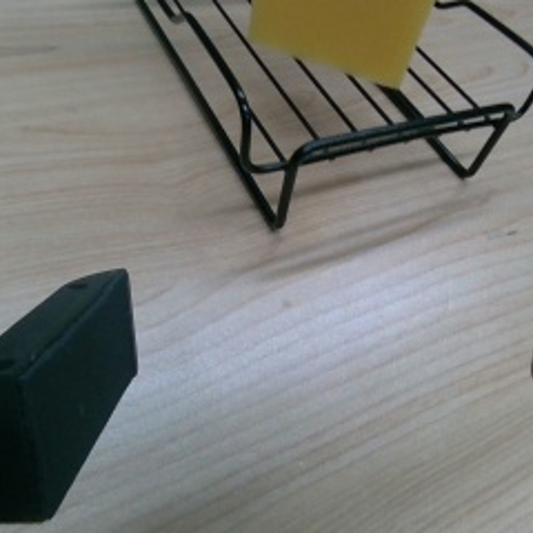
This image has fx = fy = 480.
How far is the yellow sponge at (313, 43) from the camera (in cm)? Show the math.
Actual size ≈ 6.5 cm
Opposite edges: (258, 43), (416, 43)
Size in pixels = 416 − 258 = 158 px
Depth = focal length × actual size / size in pixels = 480 × 6.5 / 158 = 19.7 cm
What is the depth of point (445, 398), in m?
0.167
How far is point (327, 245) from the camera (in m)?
0.196
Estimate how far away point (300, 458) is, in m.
0.146
